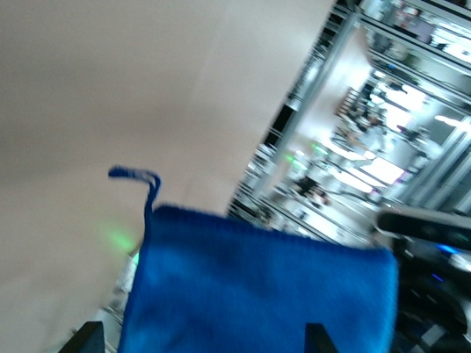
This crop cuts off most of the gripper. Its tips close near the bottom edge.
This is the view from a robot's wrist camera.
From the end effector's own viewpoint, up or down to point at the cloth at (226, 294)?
up
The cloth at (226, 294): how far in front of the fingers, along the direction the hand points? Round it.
~0.02 meters
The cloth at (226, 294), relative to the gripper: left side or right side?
right
